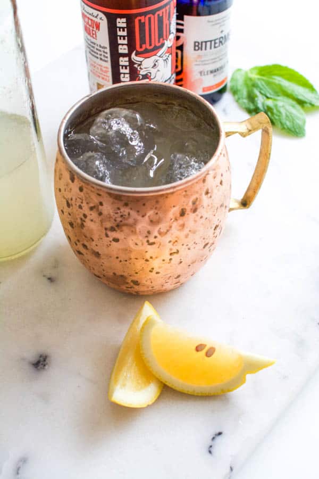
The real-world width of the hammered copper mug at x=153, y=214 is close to 5 in.
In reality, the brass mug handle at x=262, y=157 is 1 in wide.
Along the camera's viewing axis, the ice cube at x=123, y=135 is 19 in out.
